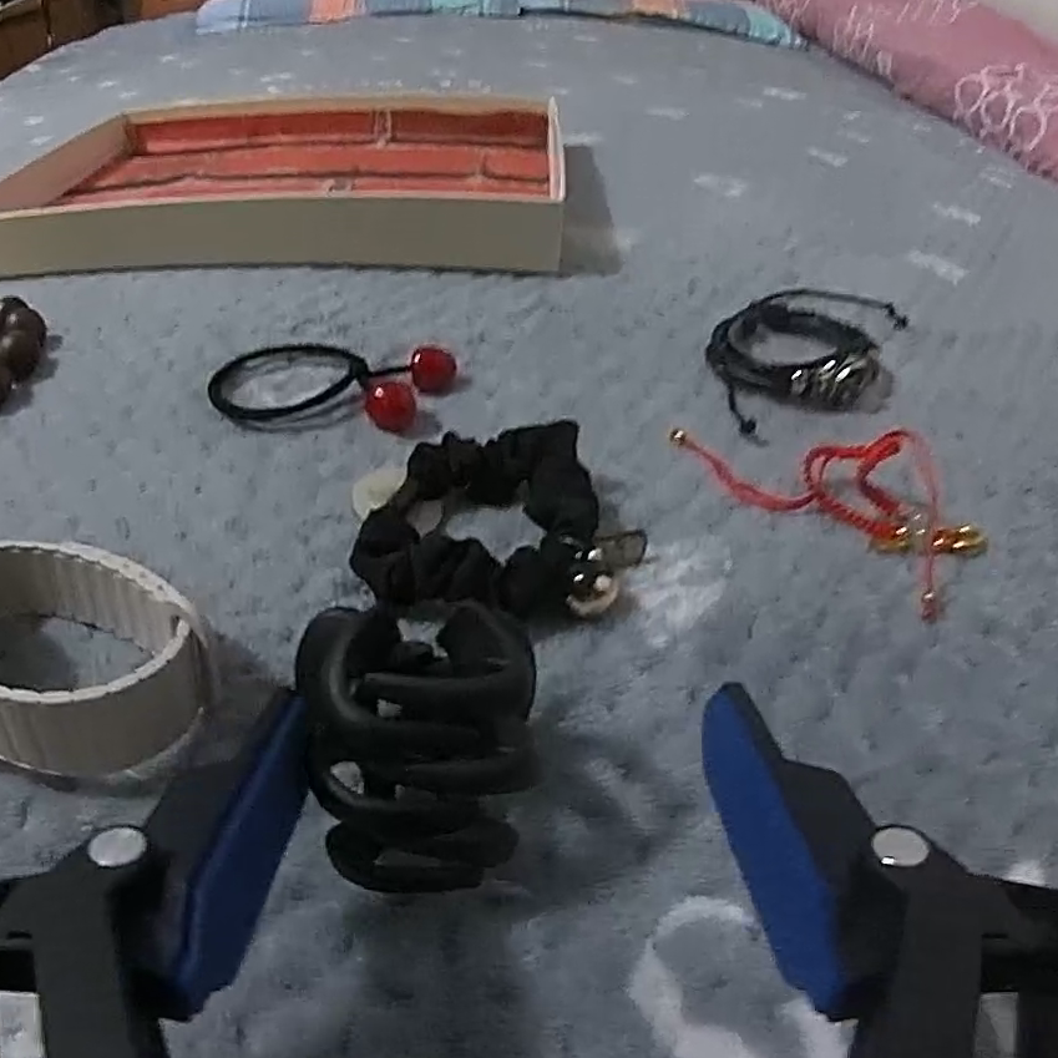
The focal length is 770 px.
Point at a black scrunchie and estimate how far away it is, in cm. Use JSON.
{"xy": [533, 460], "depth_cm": 20.2}
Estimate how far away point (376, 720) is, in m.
0.11
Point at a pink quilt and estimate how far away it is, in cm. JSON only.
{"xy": [1032, 89], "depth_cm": 69.8}
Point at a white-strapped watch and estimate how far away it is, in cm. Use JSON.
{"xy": [97, 730], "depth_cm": 12.4}
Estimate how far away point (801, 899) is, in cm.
7.1
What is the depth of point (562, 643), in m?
0.17
